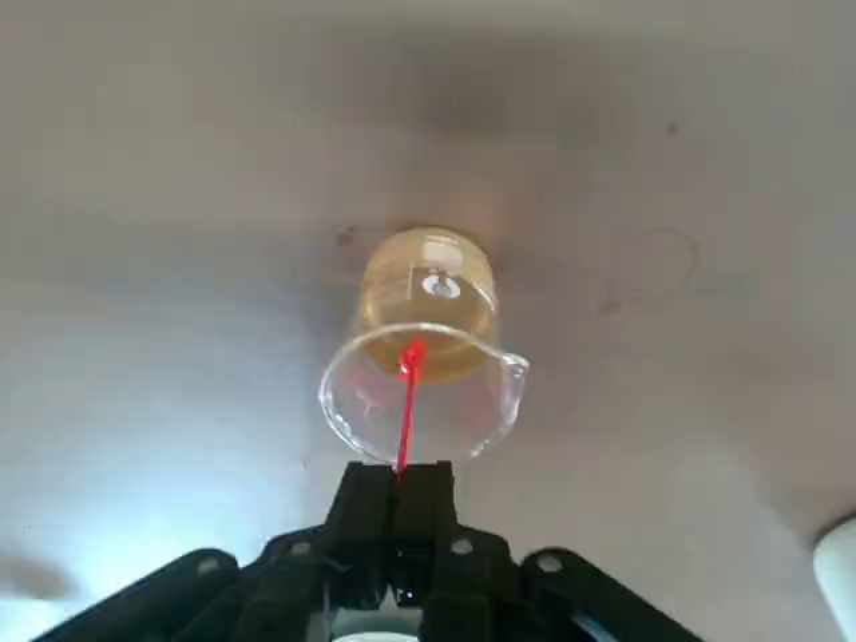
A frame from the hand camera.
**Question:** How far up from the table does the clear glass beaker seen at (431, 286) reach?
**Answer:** 9.1 cm

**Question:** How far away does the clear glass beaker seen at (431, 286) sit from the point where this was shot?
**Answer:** 21.4 cm

